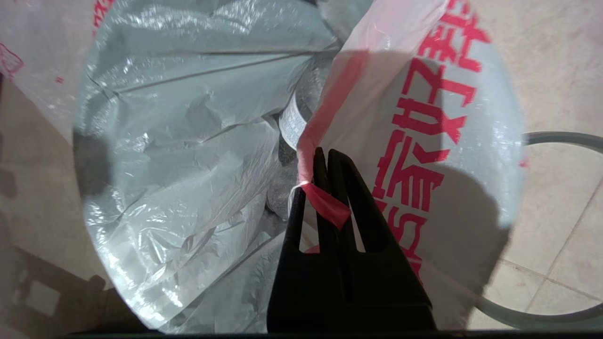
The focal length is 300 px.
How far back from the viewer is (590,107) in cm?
35.0

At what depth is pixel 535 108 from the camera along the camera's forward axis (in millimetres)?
361

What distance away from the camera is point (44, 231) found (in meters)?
0.553

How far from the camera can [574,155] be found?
0.360 m

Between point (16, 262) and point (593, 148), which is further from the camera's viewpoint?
point (16, 262)

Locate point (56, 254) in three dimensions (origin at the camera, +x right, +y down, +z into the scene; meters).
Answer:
(-0.448, 0.160, 0.558)

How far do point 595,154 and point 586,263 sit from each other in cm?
13.6

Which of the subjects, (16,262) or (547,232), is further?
(16,262)

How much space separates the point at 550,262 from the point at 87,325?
2.506ft

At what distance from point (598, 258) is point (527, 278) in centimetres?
8.2

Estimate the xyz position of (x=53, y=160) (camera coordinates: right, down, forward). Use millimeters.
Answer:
(-424, -14, 522)

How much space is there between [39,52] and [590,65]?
24.59 inches

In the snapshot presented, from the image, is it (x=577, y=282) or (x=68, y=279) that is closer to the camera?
(x=577, y=282)

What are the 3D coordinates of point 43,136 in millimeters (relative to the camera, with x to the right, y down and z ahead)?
(-438, -54, 517)

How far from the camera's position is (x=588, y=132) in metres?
0.353

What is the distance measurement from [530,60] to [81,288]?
0.790m

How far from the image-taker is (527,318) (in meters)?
0.393

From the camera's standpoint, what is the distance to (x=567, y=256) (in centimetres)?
37.6

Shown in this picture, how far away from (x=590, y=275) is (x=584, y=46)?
27.7 centimetres

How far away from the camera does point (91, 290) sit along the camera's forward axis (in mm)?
556

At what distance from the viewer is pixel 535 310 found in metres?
0.392
